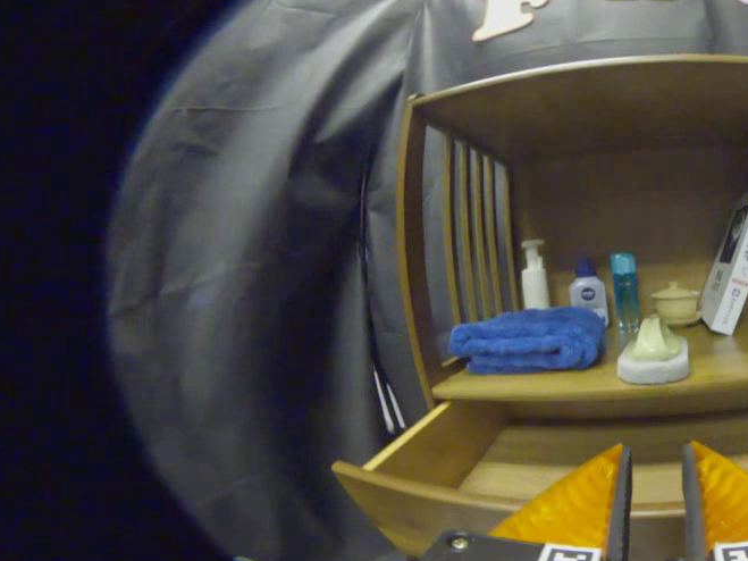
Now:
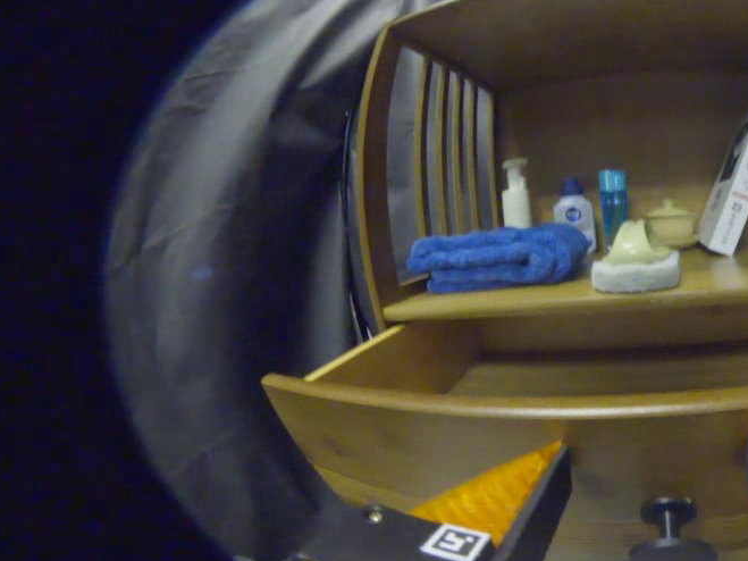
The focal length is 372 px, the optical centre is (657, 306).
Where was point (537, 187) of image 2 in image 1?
[552, 265]
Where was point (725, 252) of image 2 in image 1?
[726, 332]
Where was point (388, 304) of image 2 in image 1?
[436, 384]
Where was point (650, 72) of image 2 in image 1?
[655, 150]
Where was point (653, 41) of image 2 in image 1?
[659, 126]
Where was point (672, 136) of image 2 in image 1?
[675, 215]
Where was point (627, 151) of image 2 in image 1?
[632, 227]
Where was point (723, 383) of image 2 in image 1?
[726, 447]
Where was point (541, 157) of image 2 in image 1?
[554, 231]
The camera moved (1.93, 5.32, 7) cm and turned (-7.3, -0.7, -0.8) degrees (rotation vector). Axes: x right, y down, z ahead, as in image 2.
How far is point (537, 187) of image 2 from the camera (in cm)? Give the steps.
Same point in image 1: (552, 265)
Lens distortion: too large to triangulate
Depth by eye ≈ 60.4 cm
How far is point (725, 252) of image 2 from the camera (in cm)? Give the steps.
Same point in image 1: (726, 332)
Lens distortion: too large to triangulate
Depth by eye ≈ 46.5 cm
